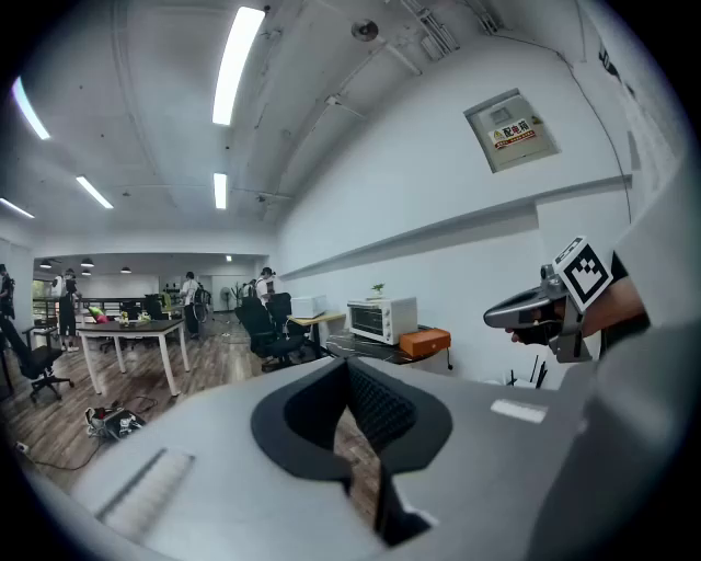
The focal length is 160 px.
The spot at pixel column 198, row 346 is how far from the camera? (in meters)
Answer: 2.643 m
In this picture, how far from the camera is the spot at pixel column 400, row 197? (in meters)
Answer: 1.279 m
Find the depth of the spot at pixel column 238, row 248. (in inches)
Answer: 155.7 in
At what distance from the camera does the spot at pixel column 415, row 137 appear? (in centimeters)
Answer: 109.3 cm
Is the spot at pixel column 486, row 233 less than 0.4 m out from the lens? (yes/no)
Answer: no
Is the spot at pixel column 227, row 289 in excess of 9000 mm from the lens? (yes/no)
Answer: no
